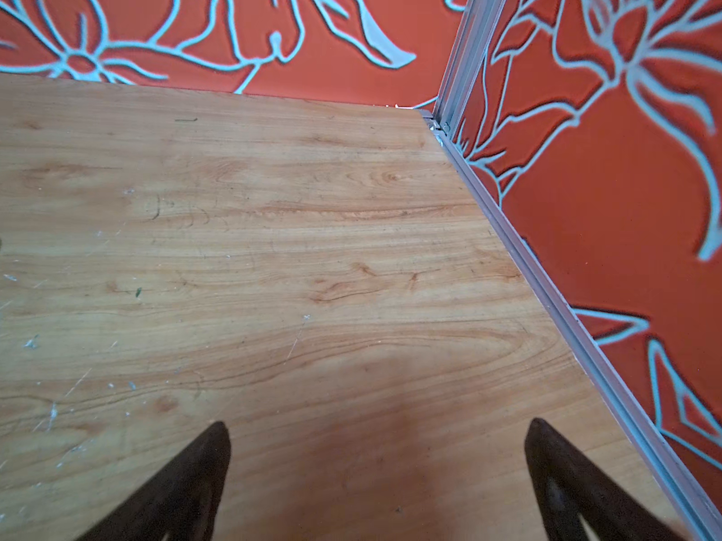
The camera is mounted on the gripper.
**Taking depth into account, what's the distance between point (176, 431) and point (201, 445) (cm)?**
9.0 centimetres.

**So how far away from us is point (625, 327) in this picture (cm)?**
25.2 centimetres.

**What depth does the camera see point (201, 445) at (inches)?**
3.4 inches.

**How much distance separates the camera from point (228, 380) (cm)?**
17.4 centimetres.

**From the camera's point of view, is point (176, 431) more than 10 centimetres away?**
Yes.

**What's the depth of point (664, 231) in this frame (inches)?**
8.5 inches.

